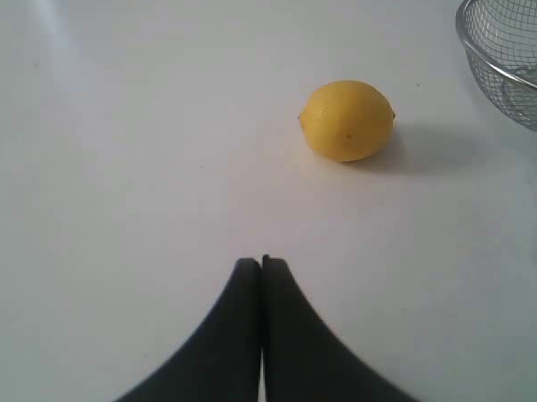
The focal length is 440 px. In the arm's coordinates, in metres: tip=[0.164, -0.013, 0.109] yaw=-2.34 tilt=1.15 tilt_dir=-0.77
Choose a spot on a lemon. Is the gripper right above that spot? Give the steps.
Lemon: at (346, 121)
Going straight down, the gripper lands: below the picture
Offset right in the picture ~ 0.056 m
Offset up in the picture ~ 0.159 m
Picture right, in the arm's axes = (cos(yaw), sin(yaw)) = (cos(-2.34), sin(-2.34)) = (-0.696, -0.718)
Picture up, in the arm's axes = (-sin(yaw), cos(yaw)) = (0.718, -0.696)
Move = offset right * picture right + offset up * picture up = 0.056 * (-0.696, -0.718) + 0.159 * (0.718, -0.696) = (0.075, -0.151) m
Goal = tip + move = (0.164, -0.013) + (0.075, -0.151) = (0.239, -0.164) m
Distance to move = sqrt(0.075**2 + (-0.151)**2) = 0.169 m
Lined up (within 0.02 m)? 0.169 >= 0.02, so no
